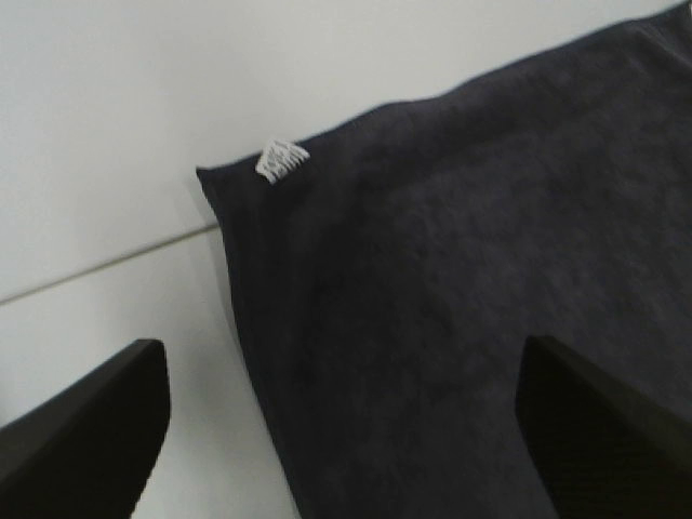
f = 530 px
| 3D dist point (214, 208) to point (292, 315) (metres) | 0.067 |
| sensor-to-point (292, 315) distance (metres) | 0.259 |
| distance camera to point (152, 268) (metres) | 0.260 |
